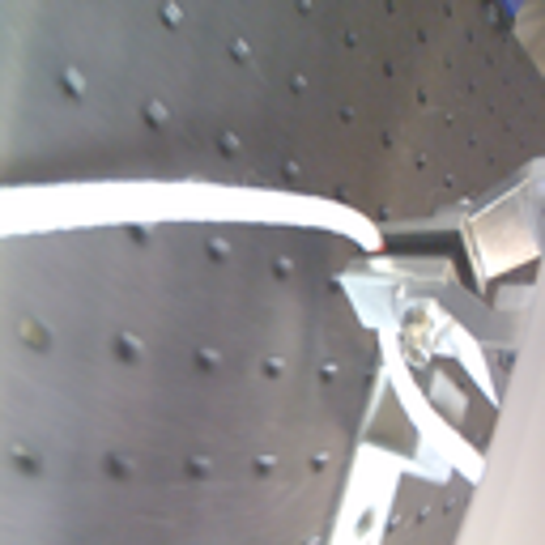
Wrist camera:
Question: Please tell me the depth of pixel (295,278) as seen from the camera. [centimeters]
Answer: 15.2 cm from the camera.

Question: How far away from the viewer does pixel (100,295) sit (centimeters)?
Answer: I'd say 11.3 cm.

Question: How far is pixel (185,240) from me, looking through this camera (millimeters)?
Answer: It's roughly 128 mm from the lens.

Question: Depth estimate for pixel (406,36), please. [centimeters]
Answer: Close to 19.4 cm.

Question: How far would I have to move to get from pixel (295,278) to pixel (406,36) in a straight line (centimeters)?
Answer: They're about 11.1 cm apart.

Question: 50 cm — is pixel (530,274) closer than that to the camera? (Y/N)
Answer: Y

